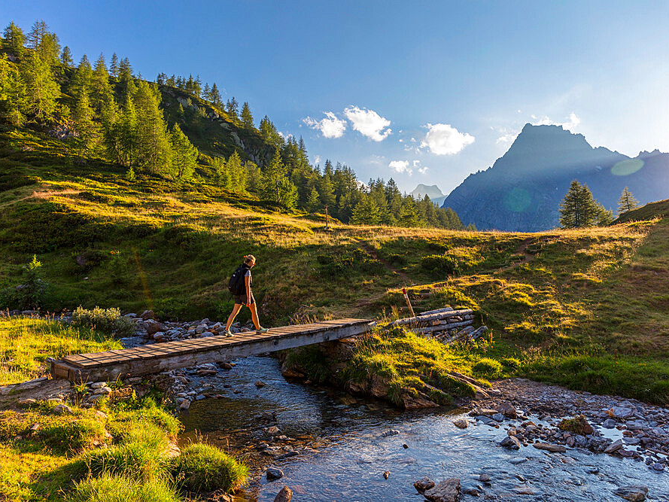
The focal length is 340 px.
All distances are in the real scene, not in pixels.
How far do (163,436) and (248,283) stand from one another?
5.37 m

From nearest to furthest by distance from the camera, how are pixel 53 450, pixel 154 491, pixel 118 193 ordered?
pixel 154 491 < pixel 53 450 < pixel 118 193

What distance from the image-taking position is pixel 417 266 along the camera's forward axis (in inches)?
1153

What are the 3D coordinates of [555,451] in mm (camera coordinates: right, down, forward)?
(5690, 5149, 8725)

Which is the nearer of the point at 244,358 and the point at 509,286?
the point at 244,358

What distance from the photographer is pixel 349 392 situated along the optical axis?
43.8ft

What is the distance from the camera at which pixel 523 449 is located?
348 inches

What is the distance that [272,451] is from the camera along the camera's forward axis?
899 cm

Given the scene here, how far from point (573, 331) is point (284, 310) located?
16.7m

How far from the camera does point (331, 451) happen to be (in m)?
8.98

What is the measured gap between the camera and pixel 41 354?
12476mm

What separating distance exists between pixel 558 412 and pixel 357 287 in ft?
53.4

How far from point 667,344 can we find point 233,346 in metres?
17.3

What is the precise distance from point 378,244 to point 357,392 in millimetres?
23094

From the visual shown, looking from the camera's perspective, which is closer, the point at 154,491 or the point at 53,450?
the point at 154,491

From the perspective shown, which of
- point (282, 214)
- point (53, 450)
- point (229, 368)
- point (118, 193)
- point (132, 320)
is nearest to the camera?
point (53, 450)

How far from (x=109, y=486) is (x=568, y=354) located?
54.8 ft

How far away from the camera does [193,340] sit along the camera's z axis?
12220 mm

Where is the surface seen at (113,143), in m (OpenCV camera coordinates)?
(-48.94, -23.79, 75.97)

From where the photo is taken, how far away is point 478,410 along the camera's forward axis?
36.6 feet

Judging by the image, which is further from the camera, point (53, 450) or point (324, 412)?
point (324, 412)

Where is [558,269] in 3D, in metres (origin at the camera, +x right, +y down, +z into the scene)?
(16.98, 1.38, 25.78)

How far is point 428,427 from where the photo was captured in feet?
33.5
